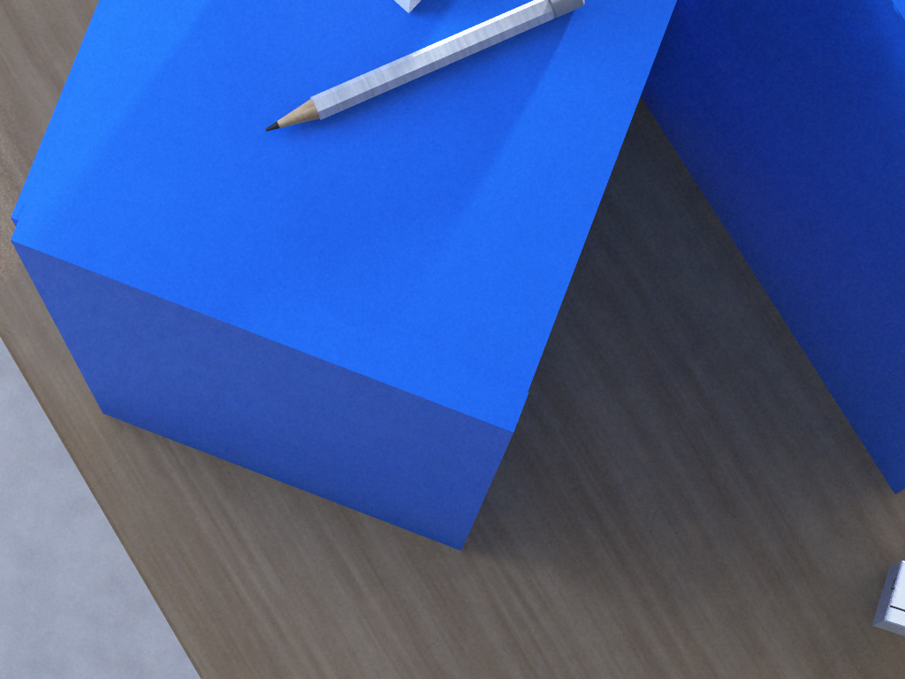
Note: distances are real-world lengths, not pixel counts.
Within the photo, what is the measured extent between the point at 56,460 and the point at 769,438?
1.027m

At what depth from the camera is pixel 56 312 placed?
1666 millimetres

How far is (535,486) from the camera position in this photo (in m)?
2.073

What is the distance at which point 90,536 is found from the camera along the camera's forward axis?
2.960 meters

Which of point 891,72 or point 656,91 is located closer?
point 891,72

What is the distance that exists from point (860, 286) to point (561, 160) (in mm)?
406

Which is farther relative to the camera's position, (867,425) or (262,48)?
(867,425)

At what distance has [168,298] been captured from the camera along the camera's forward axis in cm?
147.4

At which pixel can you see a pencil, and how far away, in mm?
(427, 60), 1482 mm

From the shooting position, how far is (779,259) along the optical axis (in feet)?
6.575

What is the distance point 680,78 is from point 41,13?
395 mm

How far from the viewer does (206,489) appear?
6.778 ft

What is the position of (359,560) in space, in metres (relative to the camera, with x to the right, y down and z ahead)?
(-0.054, 0.129, 2.063)

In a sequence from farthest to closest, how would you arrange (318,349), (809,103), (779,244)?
1. (779,244)
2. (809,103)
3. (318,349)

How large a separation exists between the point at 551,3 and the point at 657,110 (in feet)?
1.978

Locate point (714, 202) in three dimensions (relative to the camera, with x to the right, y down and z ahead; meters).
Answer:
(0.153, -0.080, 2.081)

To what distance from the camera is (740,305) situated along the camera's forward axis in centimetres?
209.2

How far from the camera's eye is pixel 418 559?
2064 millimetres
